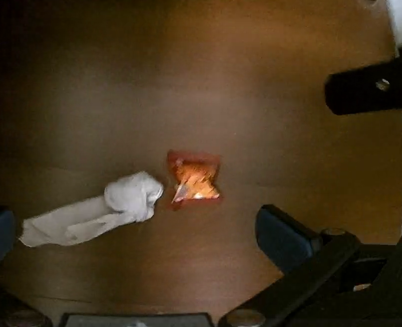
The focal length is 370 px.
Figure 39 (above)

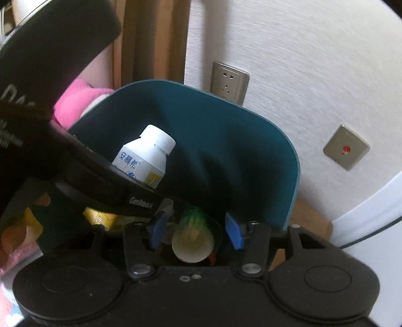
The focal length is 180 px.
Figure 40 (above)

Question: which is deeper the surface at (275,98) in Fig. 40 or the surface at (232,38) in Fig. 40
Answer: the surface at (275,98) in Fig. 40

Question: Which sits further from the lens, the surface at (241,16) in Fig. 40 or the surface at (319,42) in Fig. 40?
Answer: the surface at (241,16) in Fig. 40

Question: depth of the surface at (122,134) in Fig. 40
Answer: 21.7 centimetres

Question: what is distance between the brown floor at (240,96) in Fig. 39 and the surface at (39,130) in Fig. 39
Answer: 19.2 centimetres

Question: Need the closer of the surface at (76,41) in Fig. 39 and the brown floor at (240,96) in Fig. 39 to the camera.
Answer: the surface at (76,41) in Fig. 39

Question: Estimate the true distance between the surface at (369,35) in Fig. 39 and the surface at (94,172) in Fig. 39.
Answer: 37.1 centimetres

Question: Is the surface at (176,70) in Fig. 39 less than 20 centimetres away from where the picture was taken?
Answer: no

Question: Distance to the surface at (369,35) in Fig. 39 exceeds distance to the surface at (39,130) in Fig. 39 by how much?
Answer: 12.3 centimetres

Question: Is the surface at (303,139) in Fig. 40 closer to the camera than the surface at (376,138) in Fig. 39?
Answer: yes

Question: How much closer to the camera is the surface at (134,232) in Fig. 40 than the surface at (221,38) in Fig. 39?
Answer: 27.8 centimetres

